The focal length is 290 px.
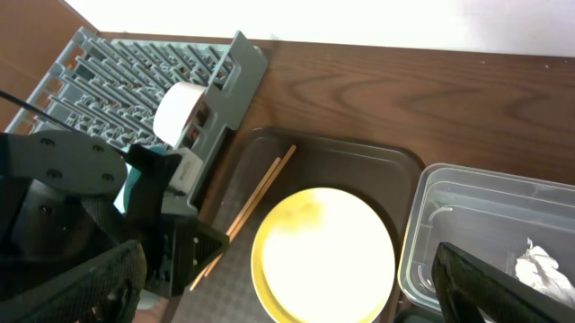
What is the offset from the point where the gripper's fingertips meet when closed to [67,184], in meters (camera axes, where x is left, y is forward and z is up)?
(0.121, 0.067, 0.021)

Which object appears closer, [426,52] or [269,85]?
[426,52]

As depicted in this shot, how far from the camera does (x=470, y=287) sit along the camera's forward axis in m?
0.079

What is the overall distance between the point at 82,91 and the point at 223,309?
2.093 feet

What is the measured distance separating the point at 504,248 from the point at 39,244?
1.376 feet

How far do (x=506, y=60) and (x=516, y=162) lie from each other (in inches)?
6.21

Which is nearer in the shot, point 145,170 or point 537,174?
point 145,170

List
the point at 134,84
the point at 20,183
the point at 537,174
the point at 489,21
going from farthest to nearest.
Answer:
the point at 134,84, the point at 489,21, the point at 537,174, the point at 20,183

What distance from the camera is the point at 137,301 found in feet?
0.296

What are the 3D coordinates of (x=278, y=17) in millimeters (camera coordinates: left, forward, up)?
(11, 529, 260)

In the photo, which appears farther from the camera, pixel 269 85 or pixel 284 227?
pixel 269 85

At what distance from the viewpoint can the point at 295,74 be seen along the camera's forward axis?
1.749 ft

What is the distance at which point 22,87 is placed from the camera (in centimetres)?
74.8

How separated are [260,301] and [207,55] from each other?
428 millimetres

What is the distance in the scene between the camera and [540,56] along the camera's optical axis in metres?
0.396

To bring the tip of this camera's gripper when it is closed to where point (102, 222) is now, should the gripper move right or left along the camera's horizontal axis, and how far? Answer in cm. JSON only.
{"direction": "left", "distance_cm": 11.7}

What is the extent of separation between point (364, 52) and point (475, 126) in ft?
0.706

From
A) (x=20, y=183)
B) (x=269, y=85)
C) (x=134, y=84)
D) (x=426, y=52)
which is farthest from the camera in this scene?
(x=134, y=84)

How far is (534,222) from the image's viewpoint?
12.66 inches

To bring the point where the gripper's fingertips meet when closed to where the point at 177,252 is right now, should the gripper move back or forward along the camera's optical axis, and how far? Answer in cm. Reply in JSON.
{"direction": "forward", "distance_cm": 14.3}

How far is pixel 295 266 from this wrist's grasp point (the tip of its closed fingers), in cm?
31.8

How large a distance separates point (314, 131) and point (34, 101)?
2.089ft

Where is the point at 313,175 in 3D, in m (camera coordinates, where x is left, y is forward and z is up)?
(-0.042, 0.439, -0.023)

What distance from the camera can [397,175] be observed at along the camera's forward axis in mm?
396

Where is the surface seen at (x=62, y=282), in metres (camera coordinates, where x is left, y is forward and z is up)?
(0.053, 0.068, -0.029)

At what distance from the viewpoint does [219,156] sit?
507 millimetres

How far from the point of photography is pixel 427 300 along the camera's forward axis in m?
0.318
